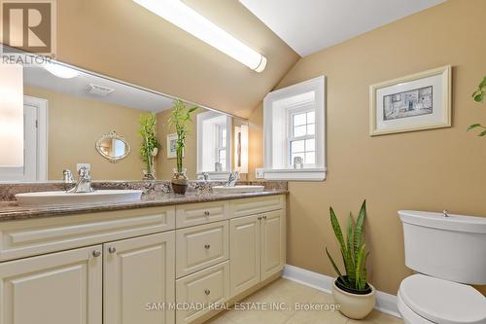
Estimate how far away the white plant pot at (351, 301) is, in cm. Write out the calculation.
Edges: (333, 299), (376, 299)
Real span ~ 28.9 cm
Span in pixels = 376 - 333 = 43 px
Focal length ~ 220 px
Distance from the camera = focal length * real span / span in pixels = 220 * 28.9 / 43 = 147.9 cm
